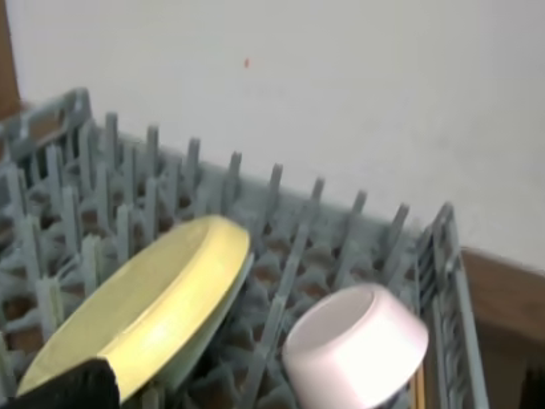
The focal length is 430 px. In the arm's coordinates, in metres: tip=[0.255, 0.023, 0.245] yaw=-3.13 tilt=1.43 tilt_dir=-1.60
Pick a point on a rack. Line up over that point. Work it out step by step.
Rack: at (443, 259)
Where the gripper would land: below the image
Error right in the image ≈ 0.194 m
Error up in the image ≈ 0.313 m
Image right, in the arm's axes = (cos(yaw), sin(yaw)) = (cos(-3.13), sin(-3.13)) = (-1.000, -0.012)
Image up, in the arm's axes = (-sin(yaw), cos(yaw)) = (0.012, -1.000)
Move = error right × image right + error up × image up = 0.194 × (-1.000, -0.012) + 0.313 × (0.012, -1.000) = (-0.190, -0.315) m
New position = tip + move = (0.255, 0.023) + (-0.190, -0.315) = (0.065, -0.292) m
Length of the move = √((-0.190)² + (-0.315)²) = 0.368 m
Lined up before moving (within 0.02 m)? 0.368 ≥ 0.02, so no
